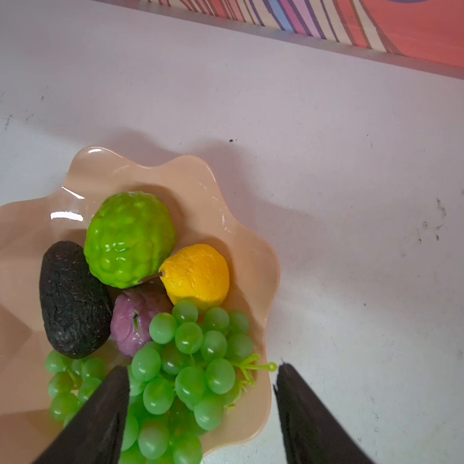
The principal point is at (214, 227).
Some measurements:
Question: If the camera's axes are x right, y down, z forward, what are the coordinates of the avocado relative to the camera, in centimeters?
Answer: (-10.0, 4.8, 20.2)

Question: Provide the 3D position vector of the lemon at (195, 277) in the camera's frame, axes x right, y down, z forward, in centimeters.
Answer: (-0.6, 3.2, 18.9)

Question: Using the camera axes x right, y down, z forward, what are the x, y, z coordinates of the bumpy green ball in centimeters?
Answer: (-5.2, 0.3, 18.8)

